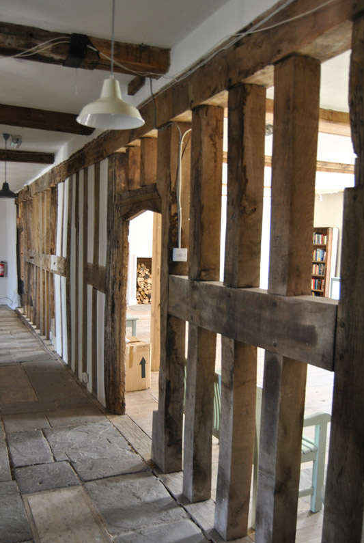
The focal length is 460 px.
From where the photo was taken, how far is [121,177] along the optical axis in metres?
4.37

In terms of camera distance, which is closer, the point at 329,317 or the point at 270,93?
the point at 329,317

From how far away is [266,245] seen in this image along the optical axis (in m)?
11.8

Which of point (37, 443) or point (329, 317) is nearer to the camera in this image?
point (329, 317)

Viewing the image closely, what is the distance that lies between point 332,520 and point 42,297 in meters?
7.33

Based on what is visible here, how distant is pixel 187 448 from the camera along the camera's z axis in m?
3.01

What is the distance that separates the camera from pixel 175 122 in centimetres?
332

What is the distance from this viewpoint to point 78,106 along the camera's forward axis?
4892mm

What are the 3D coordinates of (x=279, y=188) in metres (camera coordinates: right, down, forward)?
(0.46, -0.39, 2.18)

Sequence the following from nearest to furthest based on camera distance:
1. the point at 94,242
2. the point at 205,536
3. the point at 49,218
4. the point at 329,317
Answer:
the point at 329,317, the point at 205,536, the point at 94,242, the point at 49,218

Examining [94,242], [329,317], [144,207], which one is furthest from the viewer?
[94,242]

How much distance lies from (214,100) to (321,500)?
2722 millimetres

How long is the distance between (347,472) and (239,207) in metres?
1.39

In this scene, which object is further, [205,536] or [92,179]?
[92,179]

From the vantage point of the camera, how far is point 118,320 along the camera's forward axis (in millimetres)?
4492

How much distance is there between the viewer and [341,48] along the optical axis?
2.08m

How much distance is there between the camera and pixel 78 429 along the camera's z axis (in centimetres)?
414

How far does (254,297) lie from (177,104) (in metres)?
1.55

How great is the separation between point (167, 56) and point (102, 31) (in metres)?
0.49

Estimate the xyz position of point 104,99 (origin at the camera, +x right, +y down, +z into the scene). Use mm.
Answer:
(-394, -876, 2348)

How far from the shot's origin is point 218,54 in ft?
8.80

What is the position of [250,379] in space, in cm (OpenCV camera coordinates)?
(39, 61, 258)

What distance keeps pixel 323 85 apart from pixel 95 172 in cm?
260
